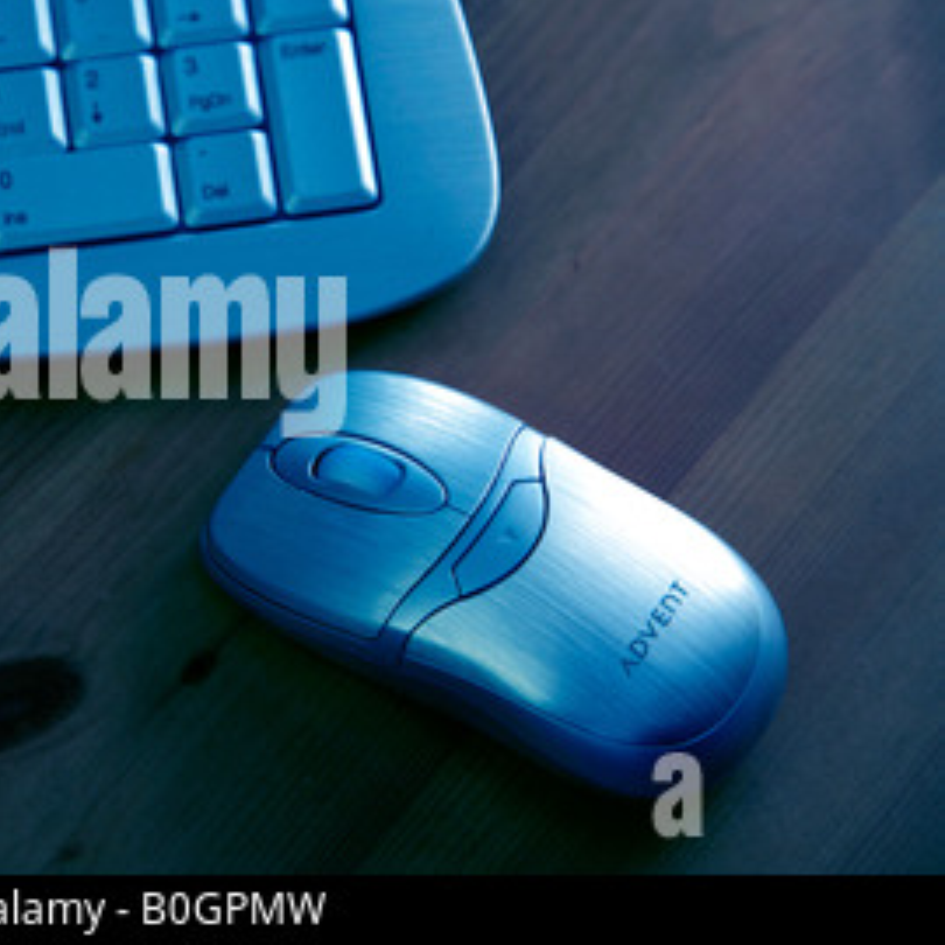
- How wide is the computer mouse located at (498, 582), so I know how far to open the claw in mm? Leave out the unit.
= 49
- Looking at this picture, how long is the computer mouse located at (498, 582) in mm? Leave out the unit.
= 101
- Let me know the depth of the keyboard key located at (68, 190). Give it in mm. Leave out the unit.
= 444
